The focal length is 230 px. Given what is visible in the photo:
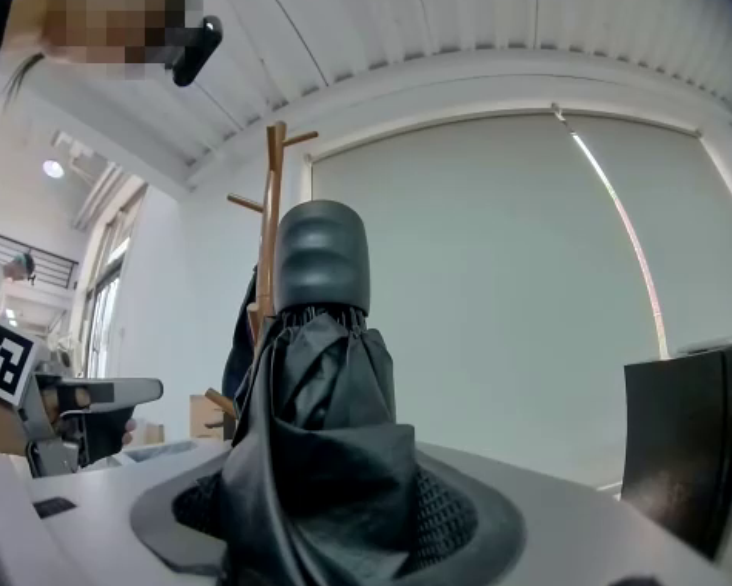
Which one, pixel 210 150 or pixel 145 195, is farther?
pixel 145 195

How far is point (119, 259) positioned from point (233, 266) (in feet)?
12.798

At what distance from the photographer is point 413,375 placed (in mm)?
1049

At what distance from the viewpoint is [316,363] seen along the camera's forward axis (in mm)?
81

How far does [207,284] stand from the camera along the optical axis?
1.376m

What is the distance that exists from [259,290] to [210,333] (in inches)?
47.39

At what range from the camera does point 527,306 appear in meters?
1.018

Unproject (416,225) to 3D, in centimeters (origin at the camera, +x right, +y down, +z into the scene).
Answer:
(28.6, -37.2, 130.4)

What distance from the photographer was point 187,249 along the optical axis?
1.587 m

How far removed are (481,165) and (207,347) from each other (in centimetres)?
203.0

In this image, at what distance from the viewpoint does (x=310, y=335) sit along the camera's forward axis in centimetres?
8.6

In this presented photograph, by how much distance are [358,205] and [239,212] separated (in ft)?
2.805

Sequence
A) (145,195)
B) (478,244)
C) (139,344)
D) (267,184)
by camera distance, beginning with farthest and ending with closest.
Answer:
(145,195) > (139,344) > (478,244) > (267,184)

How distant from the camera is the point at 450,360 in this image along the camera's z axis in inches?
40.62

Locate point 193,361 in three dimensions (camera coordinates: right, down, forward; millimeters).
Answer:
(-1118, 434, 1215)

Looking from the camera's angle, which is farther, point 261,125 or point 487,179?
point 261,125

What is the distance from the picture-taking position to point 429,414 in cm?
97.4

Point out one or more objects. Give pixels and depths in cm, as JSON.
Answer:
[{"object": "folded black umbrella", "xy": [316, 392], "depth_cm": 7.6}]
